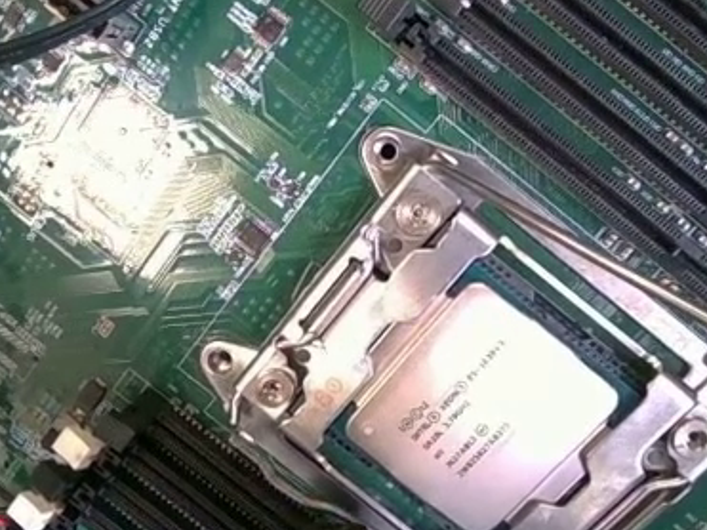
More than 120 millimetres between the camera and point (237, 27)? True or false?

True.

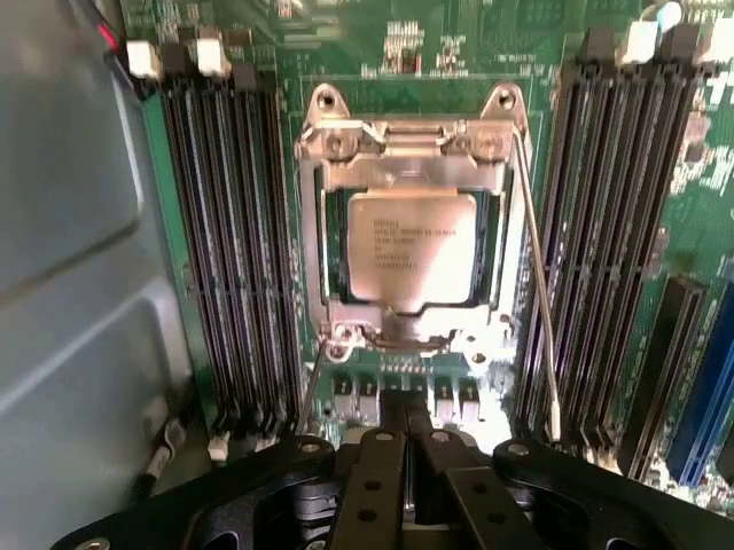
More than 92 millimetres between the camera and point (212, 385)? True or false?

True.

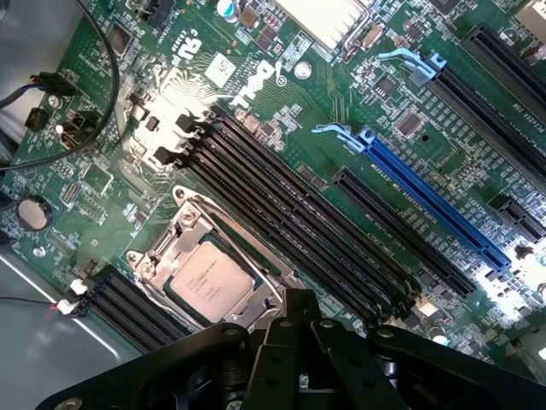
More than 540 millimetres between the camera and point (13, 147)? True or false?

False.

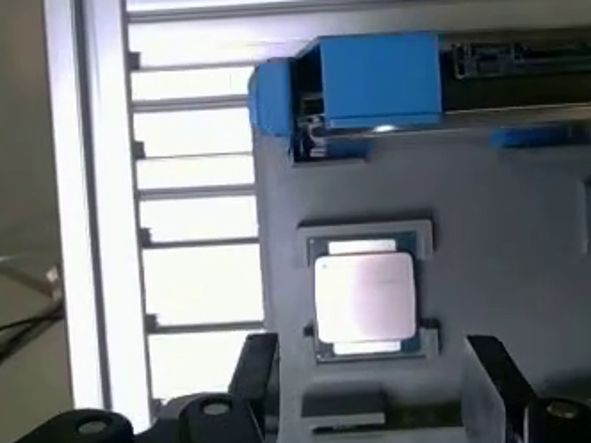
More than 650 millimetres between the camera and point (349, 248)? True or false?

False.

